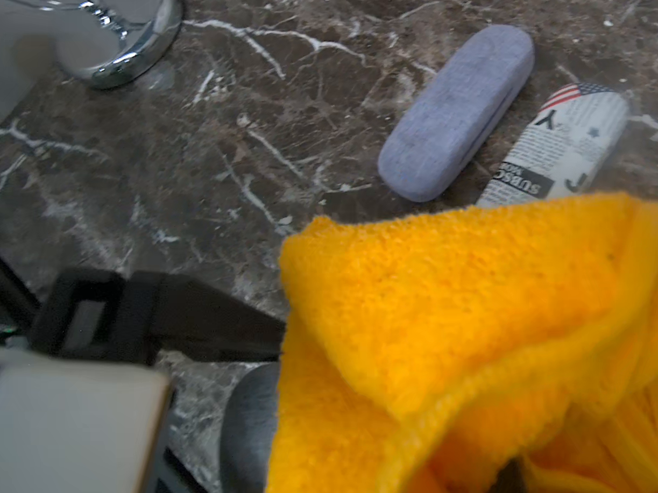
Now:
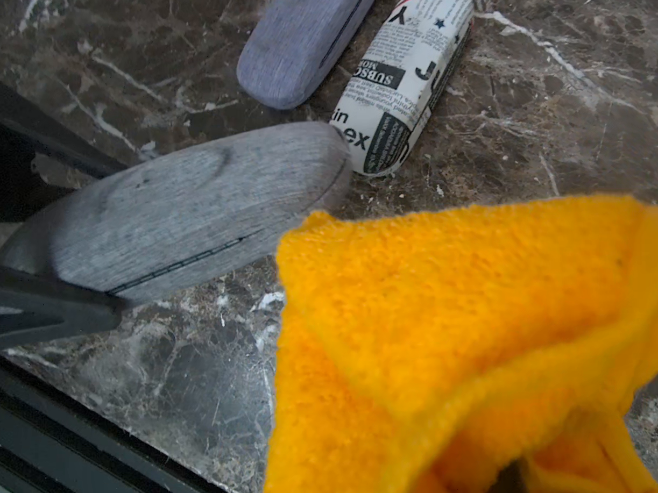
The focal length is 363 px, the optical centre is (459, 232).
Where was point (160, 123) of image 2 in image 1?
[298, 199]
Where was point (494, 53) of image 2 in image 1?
[643, 159]
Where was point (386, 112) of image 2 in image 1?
hidden
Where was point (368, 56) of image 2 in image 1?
[511, 159]
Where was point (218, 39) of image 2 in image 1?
[358, 123]
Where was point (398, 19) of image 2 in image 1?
[546, 123]
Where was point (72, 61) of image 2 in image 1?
[231, 132]
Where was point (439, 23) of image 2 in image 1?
[593, 133]
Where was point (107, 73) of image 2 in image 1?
[258, 147]
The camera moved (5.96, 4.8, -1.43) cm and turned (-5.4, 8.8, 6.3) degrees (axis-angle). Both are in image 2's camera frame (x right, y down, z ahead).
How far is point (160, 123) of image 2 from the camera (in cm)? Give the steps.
Match in image 1: (298, 199)
Lens distortion: small, but non-square pixels can throw off triangulation
Depth ≈ 30.5 cm
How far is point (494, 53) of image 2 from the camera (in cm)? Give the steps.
Match in image 1: (643, 159)
Lens distortion: small, but non-square pixels can throw off triangulation
Depth ≈ 30.1 cm
